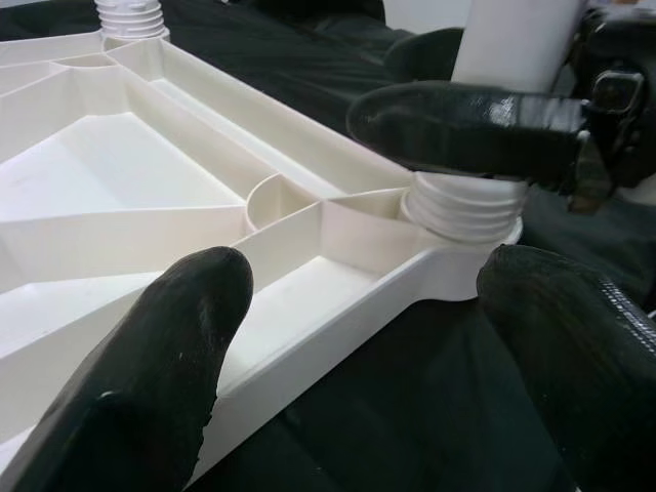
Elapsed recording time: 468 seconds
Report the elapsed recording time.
468 seconds

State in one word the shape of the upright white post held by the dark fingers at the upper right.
Cylindrical

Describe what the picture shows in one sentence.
Dark robotic fingers hold a white post at a ribbed corner socket of a white plastic panel with raised dividing walls, which rests on dark fabric.

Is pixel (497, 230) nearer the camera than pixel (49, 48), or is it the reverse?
Pixel (497, 230).

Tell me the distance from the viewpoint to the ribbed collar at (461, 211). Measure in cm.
Around 14.1 centimeters.

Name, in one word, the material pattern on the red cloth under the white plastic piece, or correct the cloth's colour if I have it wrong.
Black

